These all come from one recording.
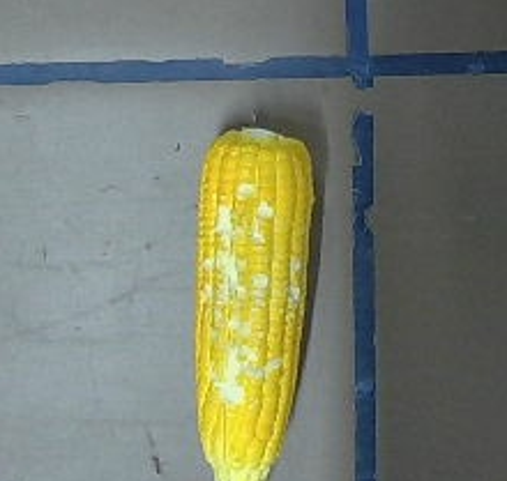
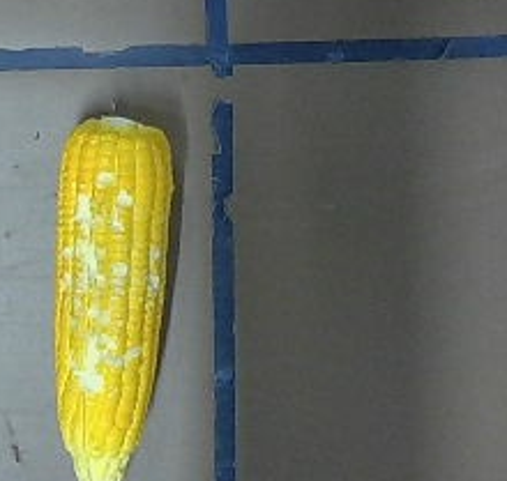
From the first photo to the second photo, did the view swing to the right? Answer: yes
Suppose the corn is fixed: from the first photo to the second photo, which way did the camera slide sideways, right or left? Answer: right
